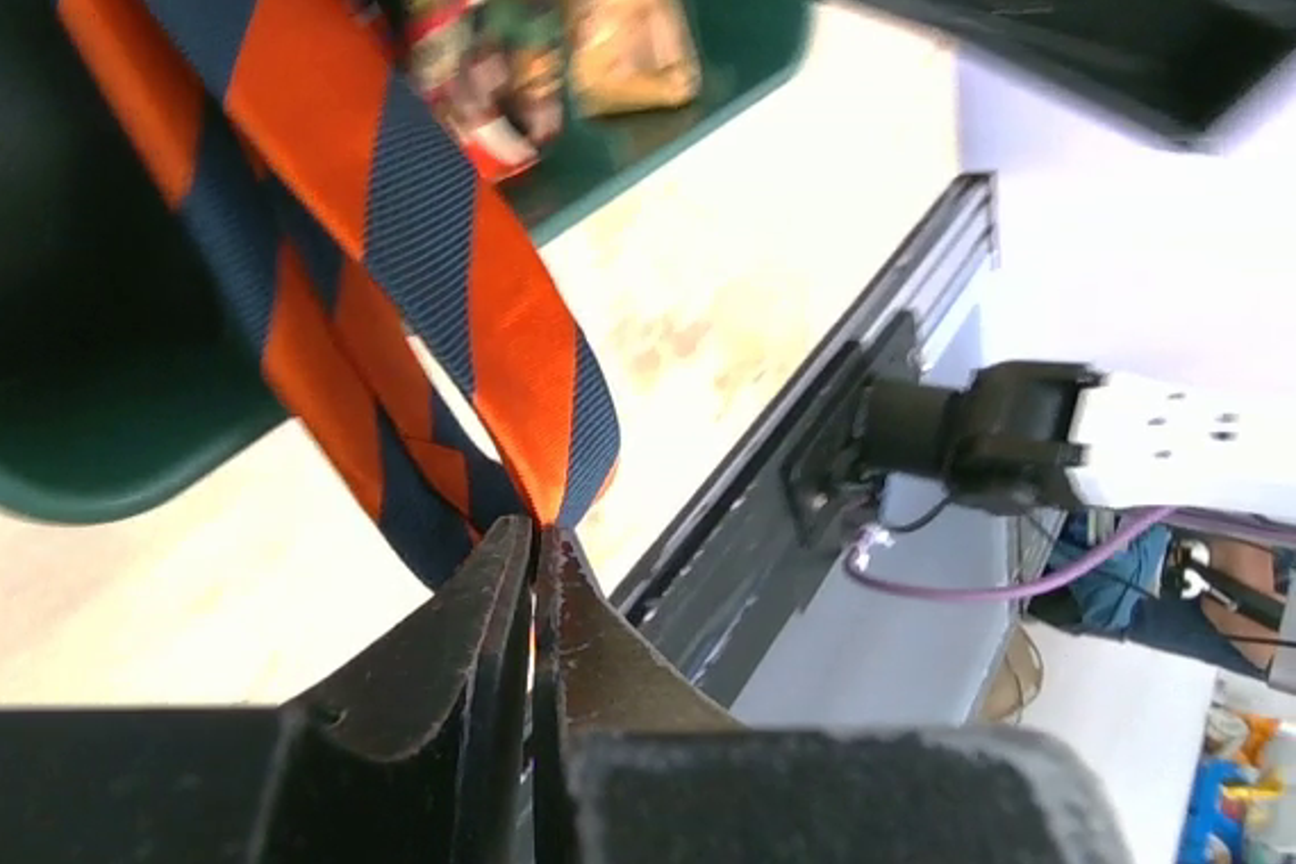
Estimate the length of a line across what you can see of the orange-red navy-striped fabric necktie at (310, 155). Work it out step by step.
True size ≈ 4.2 cm
Edges: (187, 226), (414, 97)
Size in pixels = √((414 − 187)² + (226 − 97)²) = 261 px
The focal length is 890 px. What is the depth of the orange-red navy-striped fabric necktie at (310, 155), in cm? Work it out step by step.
Depth = focal length × true size ÷ size in pixels = 890 × 4.2 ÷ 261 = 14.3 cm
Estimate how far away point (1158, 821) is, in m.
2.187
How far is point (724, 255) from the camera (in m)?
0.460
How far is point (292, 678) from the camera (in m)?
0.292
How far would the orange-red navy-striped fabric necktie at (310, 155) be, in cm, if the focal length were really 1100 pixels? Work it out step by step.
Depth = focal length × true size ÷ size in pixels = 1100 × 4.2 ÷ 261 = 17.7 cm
